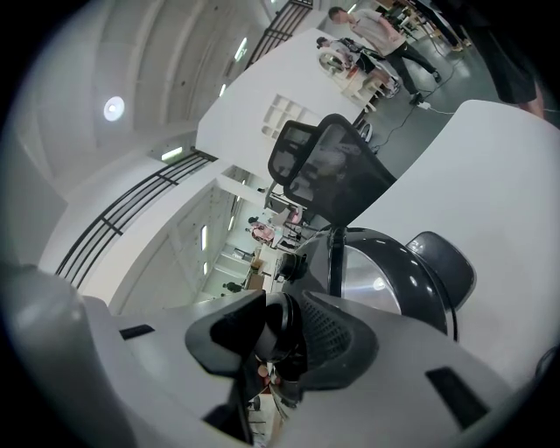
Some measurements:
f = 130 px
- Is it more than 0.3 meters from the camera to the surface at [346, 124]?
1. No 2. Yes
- 2. Yes
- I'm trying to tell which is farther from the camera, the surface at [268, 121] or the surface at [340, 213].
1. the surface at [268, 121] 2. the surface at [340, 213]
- 1. the surface at [268, 121]
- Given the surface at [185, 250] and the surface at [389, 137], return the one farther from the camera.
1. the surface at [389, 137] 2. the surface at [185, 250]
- 2. the surface at [185, 250]
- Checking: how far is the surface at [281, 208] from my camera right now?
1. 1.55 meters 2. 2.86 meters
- 2. 2.86 meters
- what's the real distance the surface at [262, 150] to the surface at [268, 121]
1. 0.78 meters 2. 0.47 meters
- 1. 0.78 meters
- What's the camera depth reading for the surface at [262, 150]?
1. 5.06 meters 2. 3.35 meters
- 2. 3.35 meters
